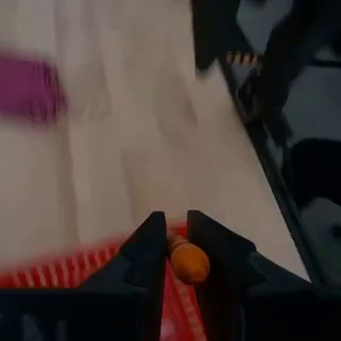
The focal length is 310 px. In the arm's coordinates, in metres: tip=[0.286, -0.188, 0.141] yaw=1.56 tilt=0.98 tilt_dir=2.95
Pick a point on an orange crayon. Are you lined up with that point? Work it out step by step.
Orange crayon: pixel (186, 259)
Where the gripper would land, going straight down: (117, 308)
Offset right in the picture ≈ -0.009 m (measured in the arm's xy plane; from this camera angle, the point appears right of the landing spot)
Offset up in the picture ≈ -0.021 m (measured in the arm's xy plane; from this camera angle, the point appears above the landing spot)
Picture right, in the arm's axes = (cos(yaw), sin(yaw)) = (cos(1.56), sin(1.56)) = (0.011, 1.000)
Picture up, in the arm's axes = (-sin(yaw), cos(yaw)) = (-1.000, 0.011)
Move = offset right × picture right + offset up × picture up = -0.009 × (0.011, 1.000) + (-0.021) × (-1.000, 0.011) = (0.021, -0.009) m
Target = tip + move = (0.286, -0.188) + (0.021, -0.009) = (0.307, -0.197) m
Distance to move = √(0.021² + (-0.009)²) = 0.023 m
Lined up (within 0.02 m)? 0.023 ≥ 0.02, so no
